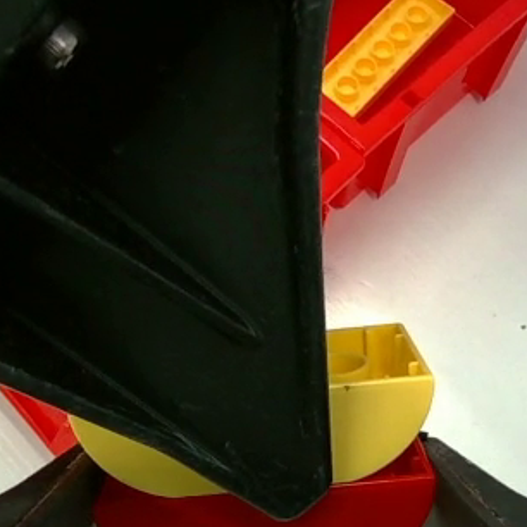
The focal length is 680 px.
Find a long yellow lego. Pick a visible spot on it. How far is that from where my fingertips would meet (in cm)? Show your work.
Where the fingertips would meet: at (261, 450), depth: about 14.9 cm
Long yellow lego: at (379, 52), depth: about 37.7 cm
Forward = object depth - fingertip depth = 37.7 - 14.9 = 22.8 cm
Right of the fingertips: about 6.6 cm
Down from the fingertips: about -19.0 cm
Total distance = sqrt(forward^2 + right^2 + down^2) = sqrt(22.8^2 + 6.6^2 + (-19.0)^2) = 30.4 cm
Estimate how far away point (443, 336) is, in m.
0.343
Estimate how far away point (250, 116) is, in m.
0.079
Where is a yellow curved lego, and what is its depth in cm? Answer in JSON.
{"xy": [360, 357], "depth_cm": 13.9}
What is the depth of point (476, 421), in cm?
33.2
